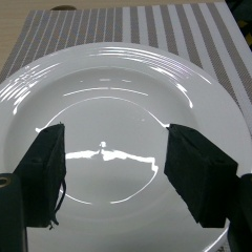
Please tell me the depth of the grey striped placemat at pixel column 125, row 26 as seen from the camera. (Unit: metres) Looks like 0.327 metres.
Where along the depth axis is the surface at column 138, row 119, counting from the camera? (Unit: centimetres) Somewhere near 21.8 centimetres.
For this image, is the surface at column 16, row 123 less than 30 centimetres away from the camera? yep
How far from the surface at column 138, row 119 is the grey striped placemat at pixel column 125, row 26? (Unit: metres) Best guess: 0.174 metres.
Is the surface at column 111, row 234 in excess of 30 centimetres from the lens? nope
